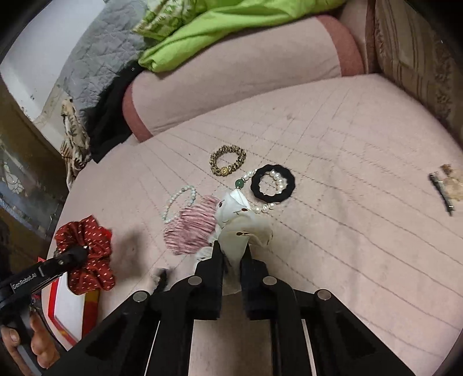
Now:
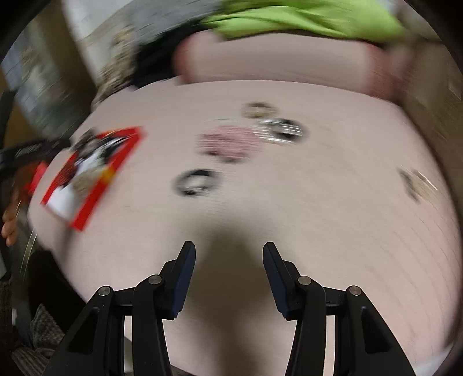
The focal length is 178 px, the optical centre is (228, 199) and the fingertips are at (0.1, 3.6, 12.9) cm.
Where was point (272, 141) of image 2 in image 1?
[254, 210]
